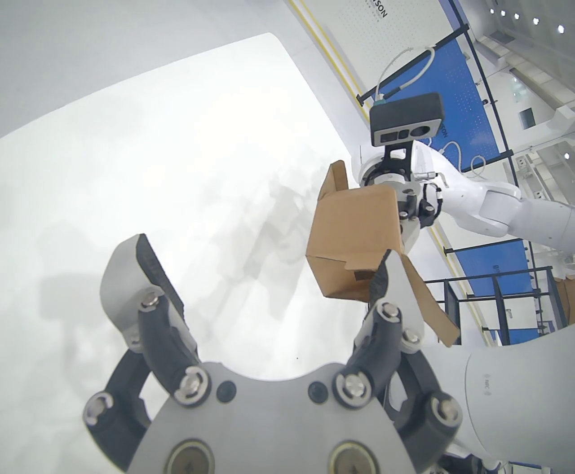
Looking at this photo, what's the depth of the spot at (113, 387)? 2.8 inches
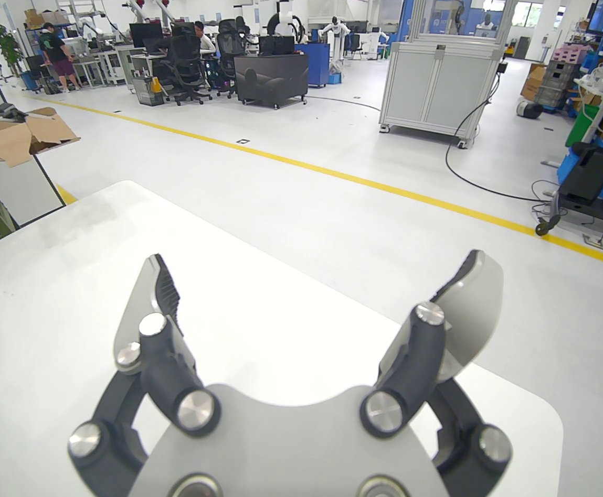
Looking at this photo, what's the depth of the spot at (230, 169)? 78.7 inches
